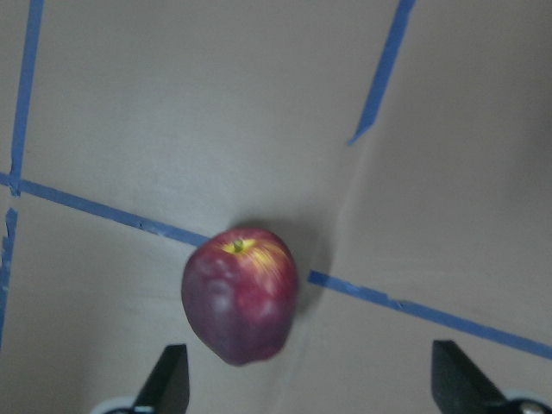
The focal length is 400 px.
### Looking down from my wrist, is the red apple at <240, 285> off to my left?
yes

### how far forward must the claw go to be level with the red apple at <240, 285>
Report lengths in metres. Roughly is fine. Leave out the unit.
0.08

